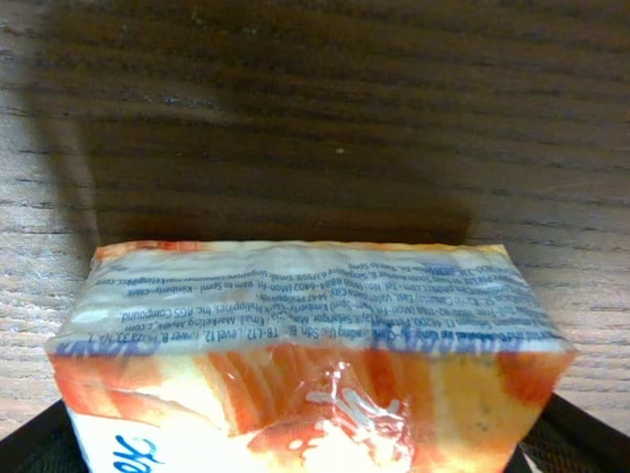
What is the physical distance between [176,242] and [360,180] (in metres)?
0.034

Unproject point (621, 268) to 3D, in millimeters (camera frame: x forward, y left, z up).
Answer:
(97, -66, -7)

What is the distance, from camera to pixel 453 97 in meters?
0.070

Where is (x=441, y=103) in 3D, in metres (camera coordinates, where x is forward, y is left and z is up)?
(0.070, -0.020, 0.021)

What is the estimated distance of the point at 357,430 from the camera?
0.063 meters

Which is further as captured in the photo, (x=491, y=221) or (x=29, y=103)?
(x=491, y=221)

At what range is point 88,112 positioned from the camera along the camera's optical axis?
0.205 ft

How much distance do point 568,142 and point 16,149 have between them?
93 mm

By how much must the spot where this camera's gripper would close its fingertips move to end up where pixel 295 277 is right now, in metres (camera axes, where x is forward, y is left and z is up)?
(-0.026, -0.004, 0.028)

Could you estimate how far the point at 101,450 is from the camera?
0.200 feet

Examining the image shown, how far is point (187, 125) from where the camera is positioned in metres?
0.066

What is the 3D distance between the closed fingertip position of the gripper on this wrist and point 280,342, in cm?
4.1

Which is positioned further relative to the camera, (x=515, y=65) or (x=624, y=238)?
(x=624, y=238)

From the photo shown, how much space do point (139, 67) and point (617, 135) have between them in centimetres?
8.1

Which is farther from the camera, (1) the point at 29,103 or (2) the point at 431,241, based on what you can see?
(2) the point at 431,241

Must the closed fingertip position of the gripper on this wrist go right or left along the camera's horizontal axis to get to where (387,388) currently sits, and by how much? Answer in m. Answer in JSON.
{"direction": "right", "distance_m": 0.018}

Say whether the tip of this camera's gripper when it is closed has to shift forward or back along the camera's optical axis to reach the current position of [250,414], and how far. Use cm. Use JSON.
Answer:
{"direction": "back", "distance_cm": 3.4}

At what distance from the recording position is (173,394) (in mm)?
58

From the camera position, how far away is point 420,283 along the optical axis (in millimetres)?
71

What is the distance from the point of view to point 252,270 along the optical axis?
7.0cm

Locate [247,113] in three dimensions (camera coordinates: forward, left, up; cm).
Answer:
(6.6, 1.1, 1.9)

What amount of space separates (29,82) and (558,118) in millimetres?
84

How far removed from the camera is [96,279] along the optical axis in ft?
0.217

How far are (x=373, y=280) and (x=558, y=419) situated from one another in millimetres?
34

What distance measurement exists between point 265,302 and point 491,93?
1.93 inches
